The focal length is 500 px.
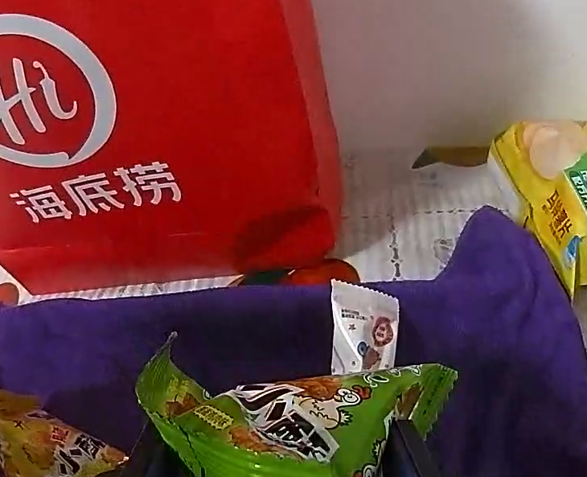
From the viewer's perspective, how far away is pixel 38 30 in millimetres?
157

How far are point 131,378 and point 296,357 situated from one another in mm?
91

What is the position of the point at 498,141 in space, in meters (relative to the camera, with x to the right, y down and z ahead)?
(0.125, -0.063, 0.284)

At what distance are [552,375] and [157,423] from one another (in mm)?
163

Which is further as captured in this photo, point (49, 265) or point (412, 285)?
point (49, 265)

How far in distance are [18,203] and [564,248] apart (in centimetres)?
28.3

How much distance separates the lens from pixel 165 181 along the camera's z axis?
0.737 ft

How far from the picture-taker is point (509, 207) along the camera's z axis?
28.5cm

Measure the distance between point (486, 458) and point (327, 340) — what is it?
0.299 ft

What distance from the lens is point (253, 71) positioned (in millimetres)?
181

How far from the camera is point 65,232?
10.17 inches

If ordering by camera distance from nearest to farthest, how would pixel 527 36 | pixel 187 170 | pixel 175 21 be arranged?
pixel 175 21 < pixel 187 170 < pixel 527 36

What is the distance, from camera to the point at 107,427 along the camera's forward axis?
0.763 ft

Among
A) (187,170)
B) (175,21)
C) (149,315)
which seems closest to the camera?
(175,21)

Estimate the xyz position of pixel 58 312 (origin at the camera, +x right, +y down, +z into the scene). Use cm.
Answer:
(-13.2, 3.9, 25.4)

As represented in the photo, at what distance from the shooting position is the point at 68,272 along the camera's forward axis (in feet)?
0.958

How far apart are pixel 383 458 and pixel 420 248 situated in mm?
198

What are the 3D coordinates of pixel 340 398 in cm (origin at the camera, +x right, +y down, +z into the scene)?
(1.1, 3.6, 10.9)

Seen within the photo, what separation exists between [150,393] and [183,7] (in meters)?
0.127

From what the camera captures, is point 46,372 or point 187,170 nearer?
point 187,170

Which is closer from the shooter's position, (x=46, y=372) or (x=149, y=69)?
(x=149, y=69)

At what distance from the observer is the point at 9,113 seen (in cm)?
18.7

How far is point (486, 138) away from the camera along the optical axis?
13.28 inches
